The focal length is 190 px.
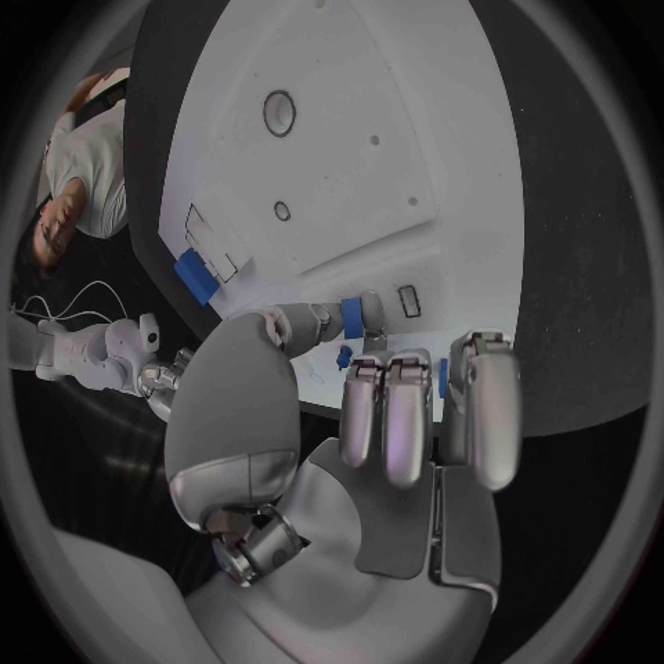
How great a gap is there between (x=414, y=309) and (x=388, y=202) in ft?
0.20

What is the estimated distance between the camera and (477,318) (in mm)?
111

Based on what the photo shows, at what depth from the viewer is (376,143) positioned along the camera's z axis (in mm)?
70

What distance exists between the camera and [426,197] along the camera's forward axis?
77mm

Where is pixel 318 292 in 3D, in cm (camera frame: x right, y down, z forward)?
(-1.2, -2.7, 15.3)

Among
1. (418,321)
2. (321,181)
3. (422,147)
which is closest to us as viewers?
(422,147)

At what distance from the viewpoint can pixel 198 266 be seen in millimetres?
197

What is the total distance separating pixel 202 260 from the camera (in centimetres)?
20.4

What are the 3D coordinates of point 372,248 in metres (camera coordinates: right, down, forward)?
(0.026, -0.045, 0.116)

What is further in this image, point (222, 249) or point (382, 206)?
point (222, 249)

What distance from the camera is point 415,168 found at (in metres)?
0.07

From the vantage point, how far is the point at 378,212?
9.3 cm

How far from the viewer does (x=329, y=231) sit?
112 mm

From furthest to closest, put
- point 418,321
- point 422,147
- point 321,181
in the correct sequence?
1. point 418,321
2. point 321,181
3. point 422,147

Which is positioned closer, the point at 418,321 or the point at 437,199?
the point at 437,199

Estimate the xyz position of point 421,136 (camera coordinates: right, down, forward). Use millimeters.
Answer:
(42, -75, 64)

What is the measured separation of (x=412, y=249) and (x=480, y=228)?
0.139 feet

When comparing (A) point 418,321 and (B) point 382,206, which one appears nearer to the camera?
(B) point 382,206

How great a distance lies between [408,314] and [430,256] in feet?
0.13

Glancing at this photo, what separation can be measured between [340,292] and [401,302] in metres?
0.05

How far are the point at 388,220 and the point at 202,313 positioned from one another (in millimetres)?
409

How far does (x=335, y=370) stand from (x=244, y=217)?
0.578ft

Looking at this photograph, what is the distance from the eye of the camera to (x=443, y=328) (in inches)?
4.80
